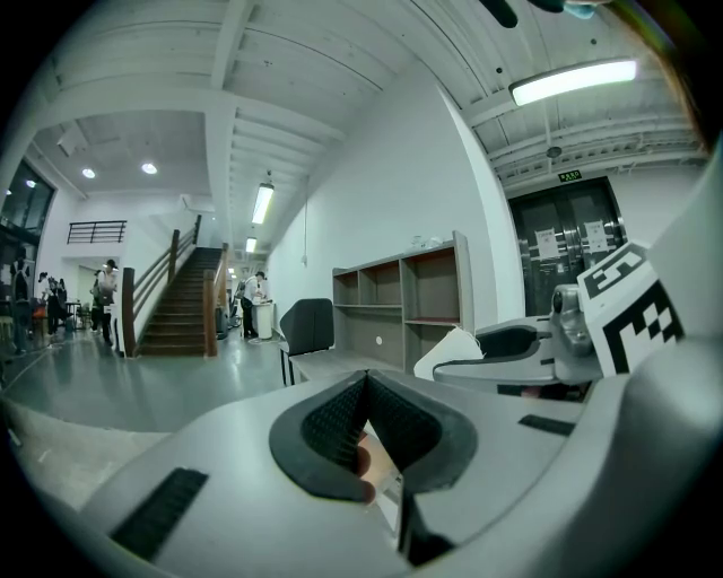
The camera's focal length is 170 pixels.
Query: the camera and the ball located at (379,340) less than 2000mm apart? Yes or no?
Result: Yes
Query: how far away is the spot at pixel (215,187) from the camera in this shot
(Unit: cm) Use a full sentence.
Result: The spot at pixel (215,187) sits 176.8cm from the camera.
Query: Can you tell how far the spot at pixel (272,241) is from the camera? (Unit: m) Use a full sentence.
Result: The camera is separated from the spot at pixel (272,241) by 3.953m.
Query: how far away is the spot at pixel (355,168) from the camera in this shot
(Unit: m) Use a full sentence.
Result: The spot at pixel (355,168) sits 1.225m from the camera.
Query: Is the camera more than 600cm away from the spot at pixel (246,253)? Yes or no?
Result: No
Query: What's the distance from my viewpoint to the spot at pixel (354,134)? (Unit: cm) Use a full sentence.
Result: The camera sees the spot at pixel (354,134) at a depth of 125.1cm.
